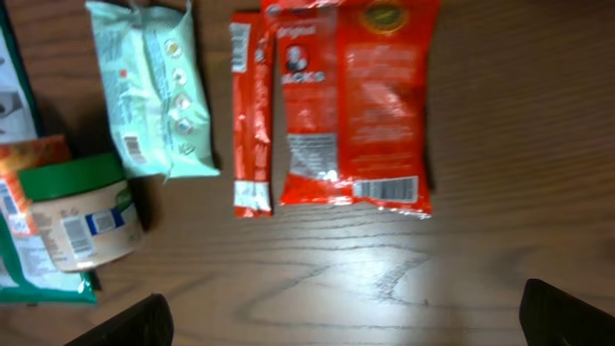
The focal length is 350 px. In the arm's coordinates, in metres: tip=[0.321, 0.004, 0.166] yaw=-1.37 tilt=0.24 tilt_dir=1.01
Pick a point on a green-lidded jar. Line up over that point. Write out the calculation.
Green-lidded jar: at (83, 212)
Going straight down, the gripper lands at: (375, 185)
Offset right in the picture ~ -0.214 m
Offset up in the picture ~ -0.025 m
Picture right, in the arm's axes = (cos(yaw), sin(yaw)) = (cos(-1.37), sin(-1.37)) = (0.199, -0.980)
Picture up, in the arm's axes = (-sin(yaw), cos(yaw)) = (0.980, 0.199)
Move = offset right * picture right + offset up * picture up = -0.214 * (0.199, -0.980) + (-0.025) * (0.980, 0.199) = (-0.067, 0.205) m
Goal = tip + move = (0.321, 0.004) + (-0.067, 0.205) = (0.254, 0.209) m
Length of the move = sqrt((-0.067)**2 + 0.205**2) = 0.216 m
Lined up before moving (within 0.02 m)? 0.216 >= 0.02, so no
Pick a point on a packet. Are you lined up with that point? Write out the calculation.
Packet: at (251, 35)
Going straight down, the gripper lands at: (375, 185)
Offset right in the picture ~ -0.092 m
Offset up in the picture ~ 0.099 m
Picture right, in the arm's axes = (cos(yaw), sin(yaw)) = (cos(-1.37), sin(-1.37)) = (0.199, -0.980)
Picture up, in the arm's axes = (-sin(yaw), cos(yaw)) = (0.980, 0.199)
Move = offset right * picture right + offset up * picture up = -0.092 * (0.199, -0.980) + 0.099 * (0.980, 0.199) = (0.079, 0.110) m
Goal = tip + move = (0.321, 0.004) + (0.079, 0.110) = (0.400, 0.114) m
Length of the move = sqrt(0.079**2 + 0.110**2) = 0.135 m
Lined up (within 0.02 m)? 0.135 >= 0.02, so no
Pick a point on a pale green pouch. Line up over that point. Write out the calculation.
Pale green pouch: at (160, 116)
Going straight down, the gripper lands at: (375, 185)
Offset right in the picture ~ -0.165 m
Offset up in the picture ~ 0.044 m
Picture right, in the arm's axes = (cos(yaw), sin(yaw)) = (cos(-1.37), sin(-1.37)) = (0.199, -0.980)
Picture up, in the arm's axes = (-sin(yaw), cos(yaw)) = (0.980, 0.199)
Move = offset right * picture right + offset up * picture up = -0.165 * (0.199, -0.980) + 0.044 * (0.980, 0.199) = (0.010, 0.170) m
Goal = tip + move = (0.321, 0.004) + (0.010, 0.170) = (0.331, 0.174) m
Length of the move = sqrt(0.010**2 + 0.170**2) = 0.170 m
Lined up before moving (within 0.02 m)? 0.170 >= 0.02, so no
